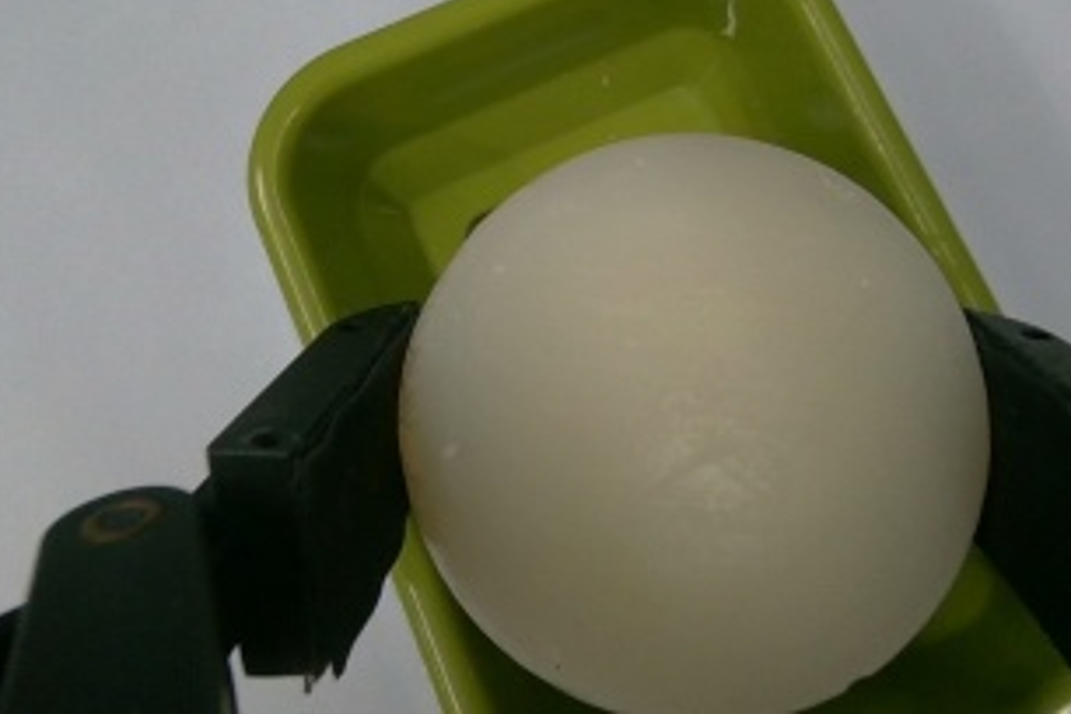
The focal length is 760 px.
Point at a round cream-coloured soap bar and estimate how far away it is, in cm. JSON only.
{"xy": [694, 393], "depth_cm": 7.1}
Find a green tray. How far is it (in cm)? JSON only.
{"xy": [670, 29], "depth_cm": 13.0}
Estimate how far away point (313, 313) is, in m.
0.108
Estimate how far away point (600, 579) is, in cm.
7.1
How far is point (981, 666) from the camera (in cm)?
11.0
